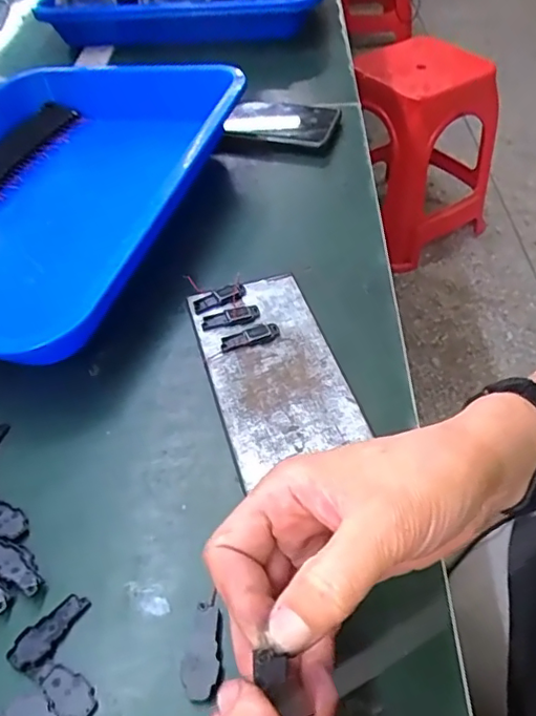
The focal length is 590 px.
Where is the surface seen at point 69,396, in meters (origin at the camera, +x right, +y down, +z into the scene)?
(-0.127, 0.025, 0.374)

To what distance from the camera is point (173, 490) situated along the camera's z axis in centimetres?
32.7

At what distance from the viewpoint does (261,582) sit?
8.59 inches

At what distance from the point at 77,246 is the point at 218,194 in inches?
12.42

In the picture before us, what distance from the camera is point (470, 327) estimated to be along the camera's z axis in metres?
1.349

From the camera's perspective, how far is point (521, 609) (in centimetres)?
37.3

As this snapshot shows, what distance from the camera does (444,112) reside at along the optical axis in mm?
1303

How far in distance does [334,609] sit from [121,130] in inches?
22.23

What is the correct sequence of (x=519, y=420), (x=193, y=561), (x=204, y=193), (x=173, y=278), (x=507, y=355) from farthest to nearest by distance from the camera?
(x=507, y=355)
(x=204, y=193)
(x=173, y=278)
(x=193, y=561)
(x=519, y=420)

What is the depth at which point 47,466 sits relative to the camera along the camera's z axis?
1.110 feet

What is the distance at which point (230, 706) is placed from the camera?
0.608ft

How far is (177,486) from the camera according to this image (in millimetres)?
329

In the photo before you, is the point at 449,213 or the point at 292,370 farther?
the point at 449,213

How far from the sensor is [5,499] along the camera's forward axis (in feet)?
1.064

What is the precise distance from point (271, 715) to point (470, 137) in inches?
74.14

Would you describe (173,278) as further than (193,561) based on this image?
Yes

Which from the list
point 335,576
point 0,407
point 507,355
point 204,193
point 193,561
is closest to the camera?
point 335,576

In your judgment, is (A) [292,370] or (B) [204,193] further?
(B) [204,193]

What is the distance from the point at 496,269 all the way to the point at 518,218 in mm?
233

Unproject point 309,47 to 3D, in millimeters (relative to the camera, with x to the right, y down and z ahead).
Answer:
(52, -386, 731)

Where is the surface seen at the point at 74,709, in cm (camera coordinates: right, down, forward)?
(-8.5, 15.4, 25.6)

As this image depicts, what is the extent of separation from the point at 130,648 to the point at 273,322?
21.3 cm

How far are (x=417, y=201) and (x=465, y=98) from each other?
239mm
